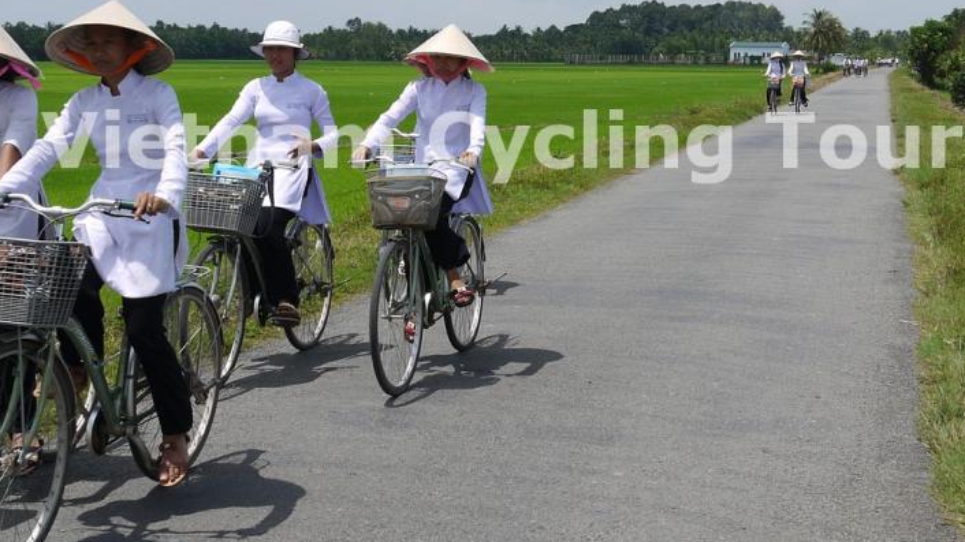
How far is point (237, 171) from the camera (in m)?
6.08
